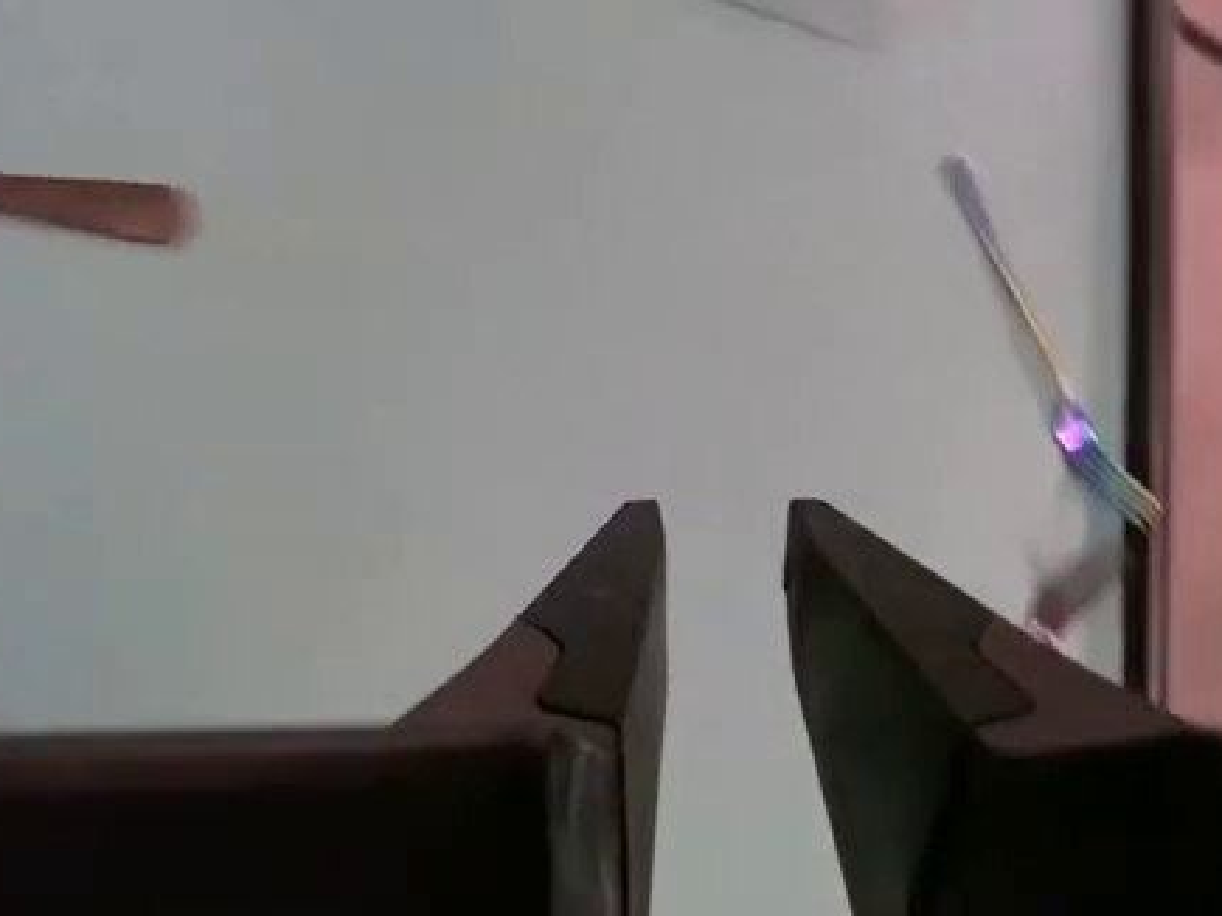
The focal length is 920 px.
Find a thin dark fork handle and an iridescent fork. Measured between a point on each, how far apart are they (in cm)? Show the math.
Thin dark fork handle: pixel (136, 212), depth ~ 28.6 cm
Iridescent fork: pixel (1102, 476), depth ~ 47.1 cm
Difference across the image ~ 41.2 cm
Depth difference = 47.1 - 28.6 = 18.5 cm
Total distance = sqrt(difference across the image**2 + depth difference**2) = sqrt(41.2**2 + 18.5**2) = 45.2 cm
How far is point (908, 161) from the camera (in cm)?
44.8
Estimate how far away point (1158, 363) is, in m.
0.496
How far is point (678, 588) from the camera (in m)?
0.358
